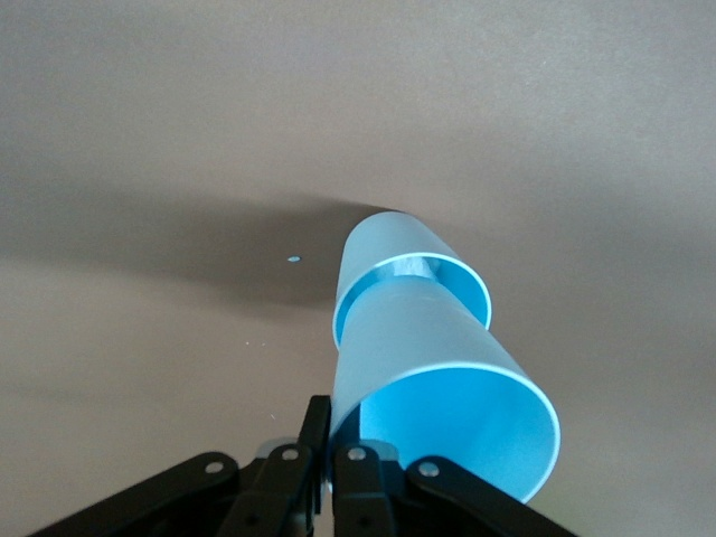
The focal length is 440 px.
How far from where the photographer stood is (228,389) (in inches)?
12.66

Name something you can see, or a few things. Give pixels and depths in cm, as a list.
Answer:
- blue cup [448, 392]: 20.1 cm

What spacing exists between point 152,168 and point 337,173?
0.10 meters

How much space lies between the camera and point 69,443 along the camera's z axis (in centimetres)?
33.2

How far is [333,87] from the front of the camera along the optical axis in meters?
0.23

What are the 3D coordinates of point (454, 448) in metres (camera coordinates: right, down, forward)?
(0.039, 0.073, 0.181)

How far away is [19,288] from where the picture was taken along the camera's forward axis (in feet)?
0.88

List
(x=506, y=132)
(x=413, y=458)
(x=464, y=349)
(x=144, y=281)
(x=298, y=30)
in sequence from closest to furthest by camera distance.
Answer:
(x=464, y=349) < (x=413, y=458) < (x=298, y=30) < (x=506, y=132) < (x=144, y=281)

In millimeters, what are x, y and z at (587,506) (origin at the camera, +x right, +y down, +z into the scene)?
(228, 235, 433)

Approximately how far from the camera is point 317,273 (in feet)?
0.93

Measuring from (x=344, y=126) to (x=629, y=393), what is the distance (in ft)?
1.06

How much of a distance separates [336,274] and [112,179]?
0.14 metres

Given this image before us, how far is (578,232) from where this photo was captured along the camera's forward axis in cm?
28.7

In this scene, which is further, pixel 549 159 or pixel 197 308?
pixel 197 308

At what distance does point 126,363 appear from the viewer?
302 mm

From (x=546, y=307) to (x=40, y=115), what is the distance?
0.33 m

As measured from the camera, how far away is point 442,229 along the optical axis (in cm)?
27.7

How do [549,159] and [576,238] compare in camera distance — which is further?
[576,238]
